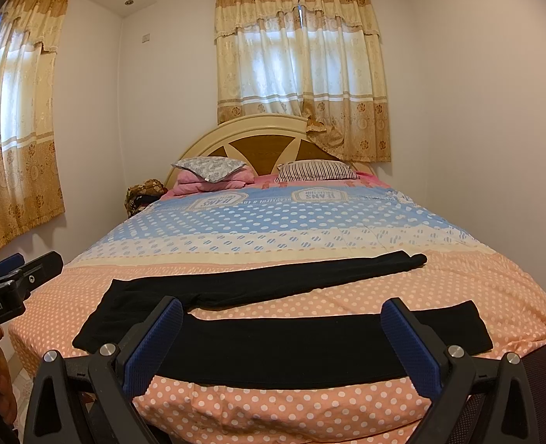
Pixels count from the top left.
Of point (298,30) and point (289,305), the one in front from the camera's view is point (289,305).
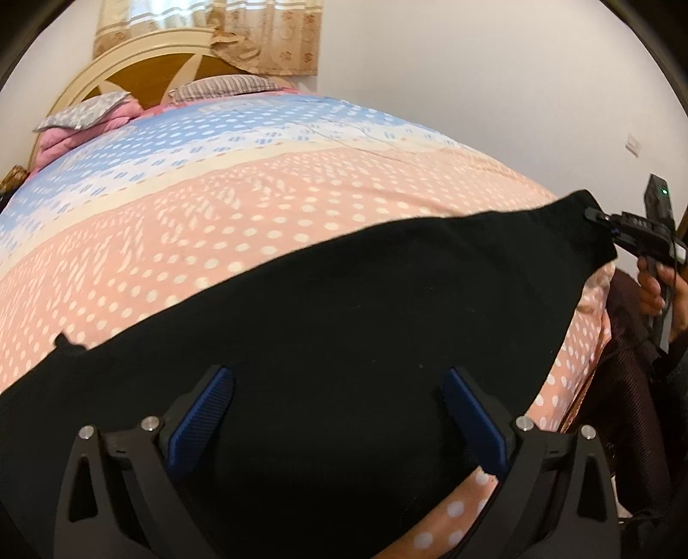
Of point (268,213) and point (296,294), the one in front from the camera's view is point (296,294).
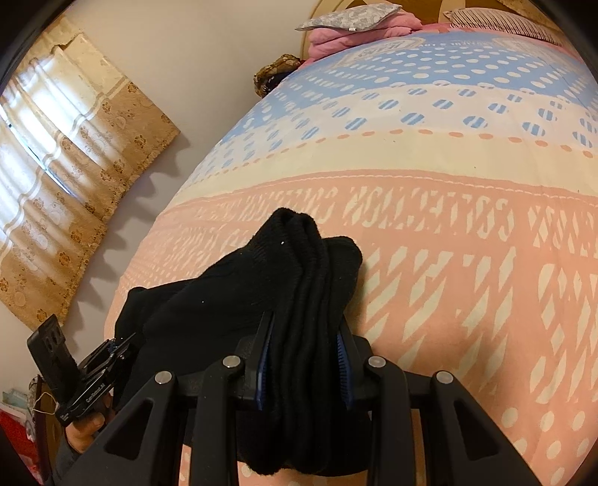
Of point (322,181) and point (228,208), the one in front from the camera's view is point (322,181).
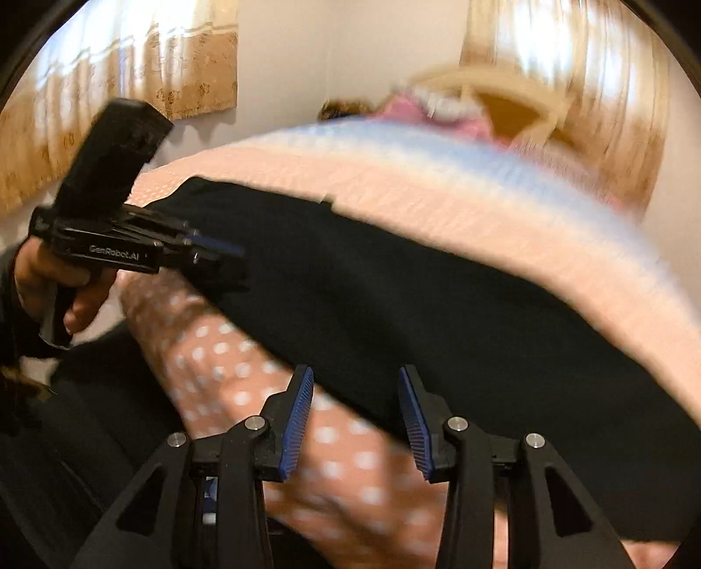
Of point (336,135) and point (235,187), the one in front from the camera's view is point (235,187).
